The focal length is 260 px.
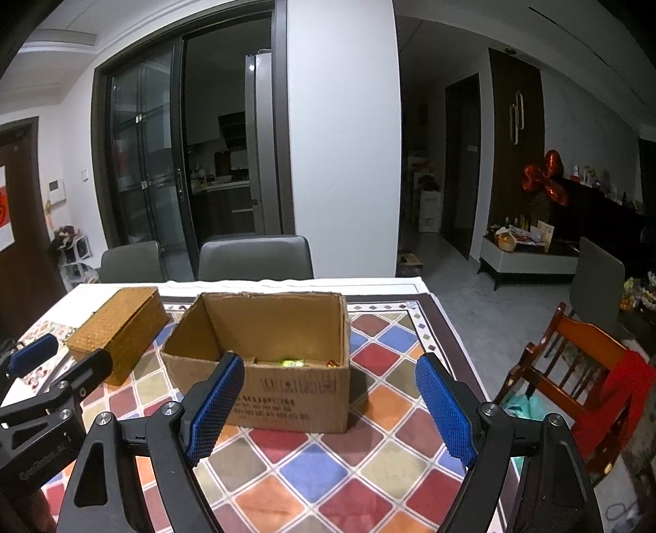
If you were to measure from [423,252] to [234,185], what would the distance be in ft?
8.37

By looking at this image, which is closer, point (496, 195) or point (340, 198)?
point (340, 198)

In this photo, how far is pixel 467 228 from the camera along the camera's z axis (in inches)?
102.96

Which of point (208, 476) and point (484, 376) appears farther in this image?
point (484, 376)

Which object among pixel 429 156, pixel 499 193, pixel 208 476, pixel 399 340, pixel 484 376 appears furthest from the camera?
pixel 429 156

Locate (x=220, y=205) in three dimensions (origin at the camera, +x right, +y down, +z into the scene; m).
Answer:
(-1.490, -0.859, 3.341)

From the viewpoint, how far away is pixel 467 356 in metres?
0.42

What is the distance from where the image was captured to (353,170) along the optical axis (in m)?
1.32

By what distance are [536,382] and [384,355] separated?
0.44 m

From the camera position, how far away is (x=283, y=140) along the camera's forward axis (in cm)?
125.8

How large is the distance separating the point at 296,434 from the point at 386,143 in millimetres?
1344

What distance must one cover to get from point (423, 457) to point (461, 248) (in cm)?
295.8

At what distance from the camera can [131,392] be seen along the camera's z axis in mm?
347

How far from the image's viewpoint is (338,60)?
105.6 centimetres

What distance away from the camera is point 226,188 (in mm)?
3259

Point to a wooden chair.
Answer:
[579, 372]

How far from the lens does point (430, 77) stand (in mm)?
2711

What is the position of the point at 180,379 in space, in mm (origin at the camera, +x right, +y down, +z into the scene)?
(-189, 141, 269)
